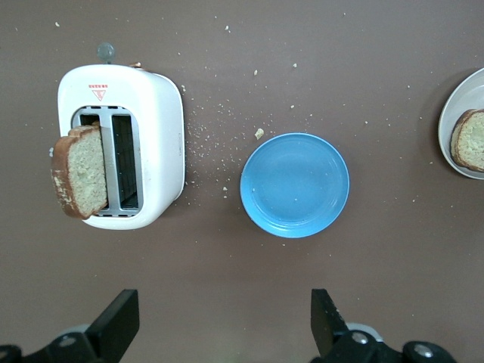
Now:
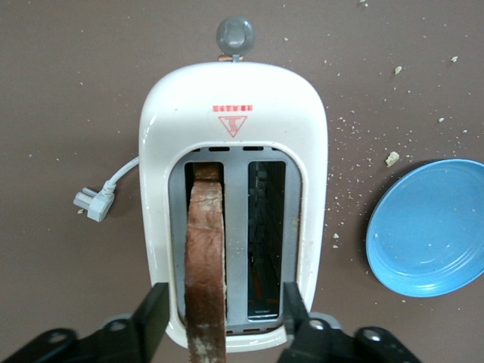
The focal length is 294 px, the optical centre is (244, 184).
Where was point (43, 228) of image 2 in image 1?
[33, 173]
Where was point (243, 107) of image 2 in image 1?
[103, 86]
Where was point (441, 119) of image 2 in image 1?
[292, 106]
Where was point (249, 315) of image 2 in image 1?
[121, 207]
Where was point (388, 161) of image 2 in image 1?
[256, 135]
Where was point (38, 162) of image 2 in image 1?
[31, 129]
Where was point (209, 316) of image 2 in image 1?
[59, 167]
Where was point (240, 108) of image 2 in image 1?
[102, 86]
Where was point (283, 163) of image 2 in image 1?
[130, 116]
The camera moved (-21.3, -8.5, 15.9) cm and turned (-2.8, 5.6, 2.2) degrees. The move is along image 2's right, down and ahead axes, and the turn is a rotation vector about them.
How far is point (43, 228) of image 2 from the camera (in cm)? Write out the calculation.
Match in image 1: (33, 173)
Lens distortion: small
Without the rotation = (33, 173) rotated by (2.8, -5.6, -2.2) degrees = (-15, 166)
Parallax in y = 166 − 228 = -62 px
Pixels from centre = 166 − 184 = -18 px
Depth = (focal length × move down − pixels from centre × move ahead) / parallax = (294 × (-8.5) − (-18) × 15.9) / (-62) = (-2499 − (-286.2)) / (-62) = -2212.8 / (-62) = 35.7 cm
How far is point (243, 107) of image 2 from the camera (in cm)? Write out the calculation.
Match in image 1: (103, 86)
Lens distortion: small
Without the rotation = (103, 86) rotated by (2.8, -5.6, -2.2) degrees = (58, 70)
Parallax in x = 58 − 243 = -185 px
Pixels from centre = 58 − 244 = -186 px
Depth = (focal length × move right − pixels from centre × move ahead) / parallax = (294 × (-21.3) − (-186) × 15.9) / (-185) = (-6262.2 − (-2957.4)) / (-185) = -3304.8 / (-185) = 17.9 cm
